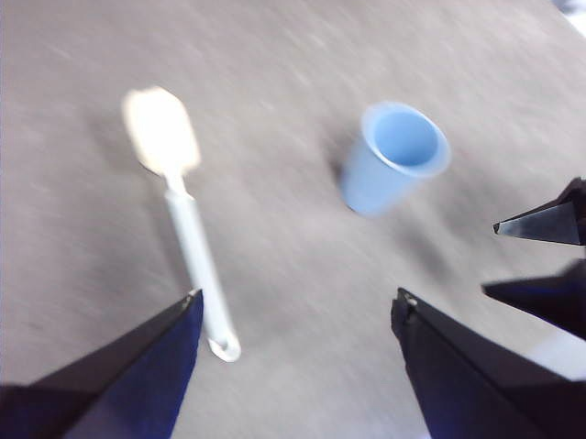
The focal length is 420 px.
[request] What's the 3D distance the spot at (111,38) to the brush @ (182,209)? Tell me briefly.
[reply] About 27.4 cm, straight-line.
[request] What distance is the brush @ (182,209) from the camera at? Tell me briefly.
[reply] Around 40.4 cm.
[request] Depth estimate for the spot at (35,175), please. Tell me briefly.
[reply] Estimated at 41.3 cm.
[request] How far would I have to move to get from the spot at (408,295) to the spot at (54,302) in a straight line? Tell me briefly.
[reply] About 33.8 cm.
